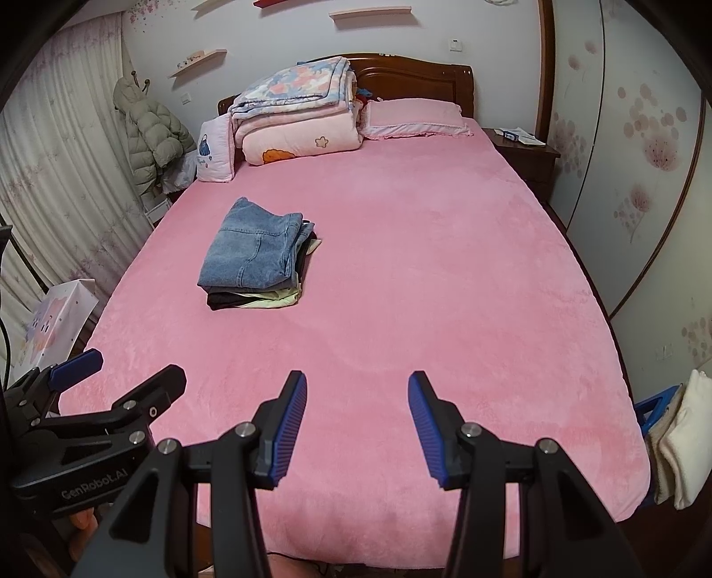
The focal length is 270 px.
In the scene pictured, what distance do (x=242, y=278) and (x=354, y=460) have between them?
0.478m

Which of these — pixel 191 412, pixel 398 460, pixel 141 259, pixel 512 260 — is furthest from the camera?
pixel 141 259

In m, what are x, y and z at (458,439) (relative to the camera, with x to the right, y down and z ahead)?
(0.035, 0.046, 0.082)

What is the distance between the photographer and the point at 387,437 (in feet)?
1.387

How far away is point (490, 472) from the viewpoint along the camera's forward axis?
65 mm

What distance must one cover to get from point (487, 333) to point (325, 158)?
110.9 cm

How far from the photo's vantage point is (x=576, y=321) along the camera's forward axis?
0.493 meters

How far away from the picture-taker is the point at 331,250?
74.9 cm

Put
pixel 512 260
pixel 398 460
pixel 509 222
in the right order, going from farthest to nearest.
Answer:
pixel 509 222, pixel 512 260, pixel 398 460

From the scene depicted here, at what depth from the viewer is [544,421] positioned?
0.385 meters

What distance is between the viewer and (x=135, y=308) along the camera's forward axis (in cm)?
74.6

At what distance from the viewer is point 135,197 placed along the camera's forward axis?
1.508 meters

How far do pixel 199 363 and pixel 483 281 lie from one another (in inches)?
28.22

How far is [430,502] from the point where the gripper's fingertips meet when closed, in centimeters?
36.1

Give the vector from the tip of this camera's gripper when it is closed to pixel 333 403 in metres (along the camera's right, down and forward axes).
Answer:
(-0.044, 0.140, 0.348)

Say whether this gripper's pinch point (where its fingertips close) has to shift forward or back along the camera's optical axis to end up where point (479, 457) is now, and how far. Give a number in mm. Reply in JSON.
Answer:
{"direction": "back", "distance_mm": 58}

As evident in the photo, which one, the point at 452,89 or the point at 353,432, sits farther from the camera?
the point at 452,89

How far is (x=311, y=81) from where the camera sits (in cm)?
97.7

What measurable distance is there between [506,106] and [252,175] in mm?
1777

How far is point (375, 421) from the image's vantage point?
444mm

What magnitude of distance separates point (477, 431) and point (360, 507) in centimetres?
38.3

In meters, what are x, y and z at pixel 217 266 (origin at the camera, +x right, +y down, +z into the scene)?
(-0.358, -0.104, 0.632)

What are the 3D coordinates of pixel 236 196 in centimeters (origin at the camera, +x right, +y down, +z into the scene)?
(-55.3, -51.0, 109.7)

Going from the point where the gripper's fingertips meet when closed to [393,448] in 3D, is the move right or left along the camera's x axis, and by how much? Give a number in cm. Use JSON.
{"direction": "right", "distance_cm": 5.9}

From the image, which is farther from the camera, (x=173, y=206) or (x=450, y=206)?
(x=173, y=206)

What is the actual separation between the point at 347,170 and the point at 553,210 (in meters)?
1.544
